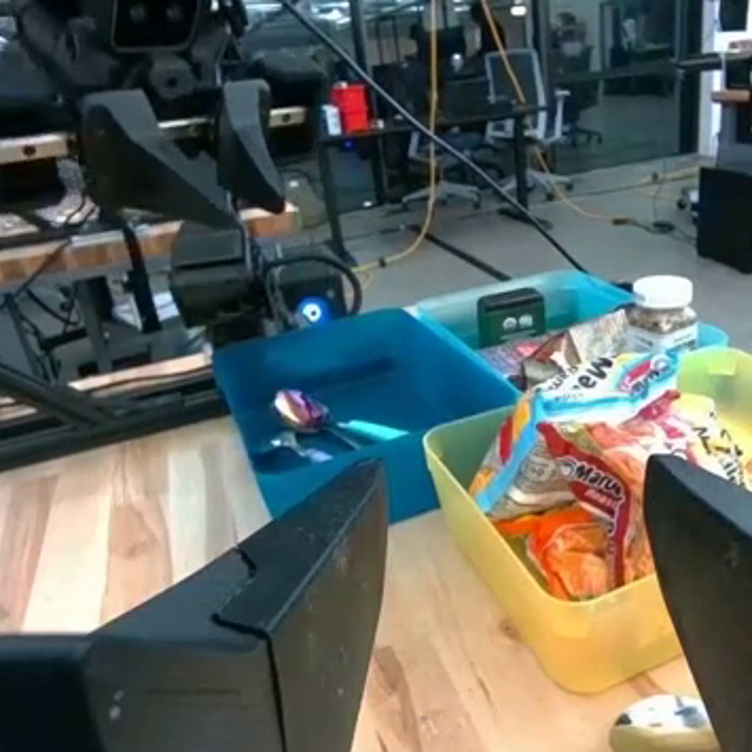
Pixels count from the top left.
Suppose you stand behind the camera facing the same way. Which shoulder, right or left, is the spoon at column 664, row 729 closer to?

right

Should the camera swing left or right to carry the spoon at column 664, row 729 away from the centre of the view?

left

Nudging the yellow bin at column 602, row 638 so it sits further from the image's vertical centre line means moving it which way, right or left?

right

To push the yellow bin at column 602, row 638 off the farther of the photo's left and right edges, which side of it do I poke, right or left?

right

